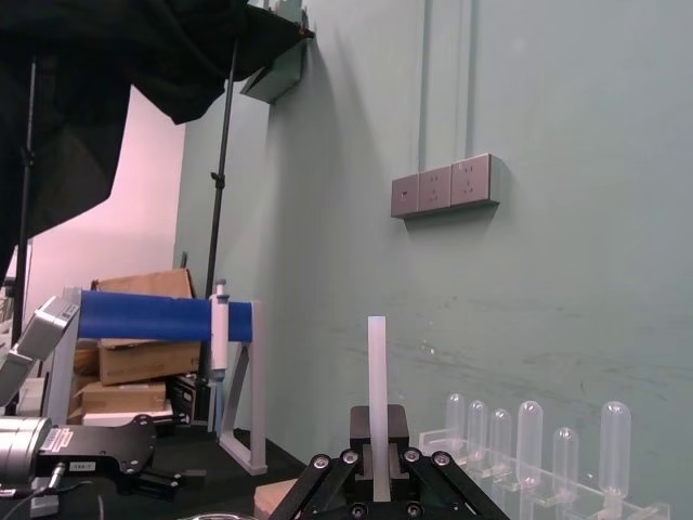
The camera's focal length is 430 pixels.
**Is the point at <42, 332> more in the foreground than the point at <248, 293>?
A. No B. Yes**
B

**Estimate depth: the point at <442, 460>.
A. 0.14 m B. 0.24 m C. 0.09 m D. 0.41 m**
A

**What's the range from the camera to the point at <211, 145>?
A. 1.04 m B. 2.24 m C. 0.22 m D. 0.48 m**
B

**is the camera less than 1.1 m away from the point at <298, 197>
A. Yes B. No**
B

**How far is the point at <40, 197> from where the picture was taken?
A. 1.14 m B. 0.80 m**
A

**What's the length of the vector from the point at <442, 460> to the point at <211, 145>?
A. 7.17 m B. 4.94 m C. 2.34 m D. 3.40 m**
C

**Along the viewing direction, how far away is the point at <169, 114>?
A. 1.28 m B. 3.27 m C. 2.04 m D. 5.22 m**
A

